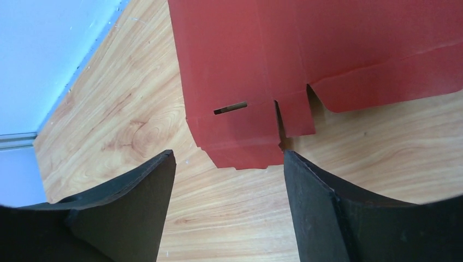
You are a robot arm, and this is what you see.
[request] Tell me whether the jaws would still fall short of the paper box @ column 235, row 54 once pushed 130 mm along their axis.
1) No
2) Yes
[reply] 1
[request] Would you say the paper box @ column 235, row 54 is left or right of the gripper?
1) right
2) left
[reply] 1
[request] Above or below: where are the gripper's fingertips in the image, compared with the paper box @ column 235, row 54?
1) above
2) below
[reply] 2
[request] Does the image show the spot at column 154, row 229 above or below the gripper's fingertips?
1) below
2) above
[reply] 1
